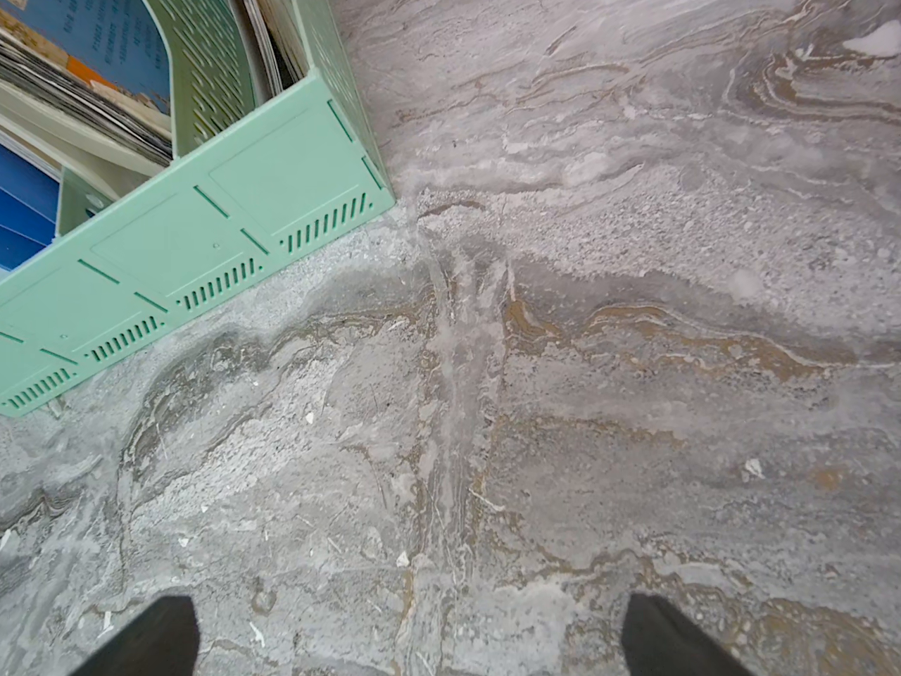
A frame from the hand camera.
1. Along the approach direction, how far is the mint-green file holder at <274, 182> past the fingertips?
About 200 millimetres.
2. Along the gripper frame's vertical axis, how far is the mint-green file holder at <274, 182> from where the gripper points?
Go 50 millimetres up.
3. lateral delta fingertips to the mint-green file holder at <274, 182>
Best guess: 77 millimetres left.
